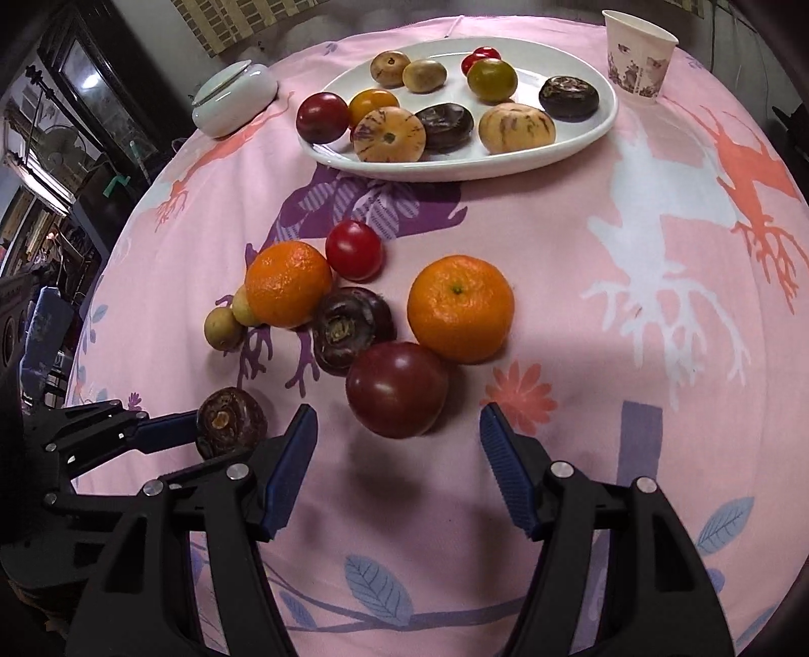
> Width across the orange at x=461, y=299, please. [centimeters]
Maybe 4.3 cm.
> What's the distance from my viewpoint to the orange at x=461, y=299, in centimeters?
Roughly 11.4 cm from the viewpoint.
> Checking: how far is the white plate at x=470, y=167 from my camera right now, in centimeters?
It's roughly 13.6 cm from the lens.
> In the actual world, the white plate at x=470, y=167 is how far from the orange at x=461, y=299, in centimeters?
Best guess: 7.4 cm.
